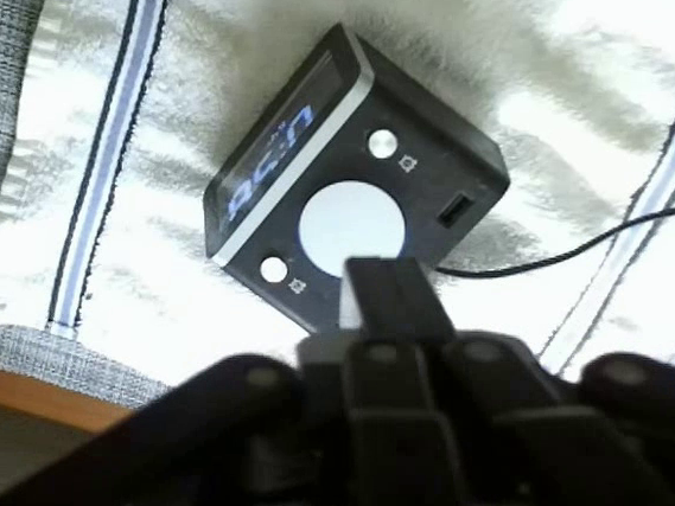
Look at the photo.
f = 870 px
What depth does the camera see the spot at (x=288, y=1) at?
35.2cm
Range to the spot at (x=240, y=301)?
41.1cm
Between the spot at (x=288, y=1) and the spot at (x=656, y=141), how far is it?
16.3cm
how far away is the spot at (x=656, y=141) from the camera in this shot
37.7cm
